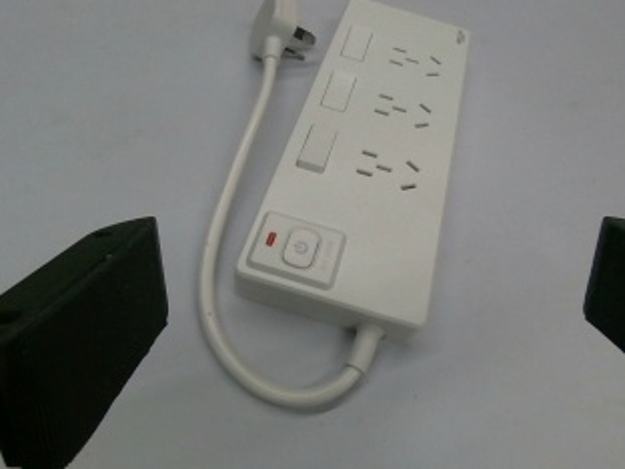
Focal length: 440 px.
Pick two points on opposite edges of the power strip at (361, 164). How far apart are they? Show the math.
Actual size ≈ 8.3 cm
Opposite edges: (290, 143), (445, 190)
Size in pixels = sqrt((445 - 290)^2 + (190 - 143)^2) = 162 px
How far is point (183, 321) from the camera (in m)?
0.20
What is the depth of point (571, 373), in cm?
21.1
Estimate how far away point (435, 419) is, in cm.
19.1
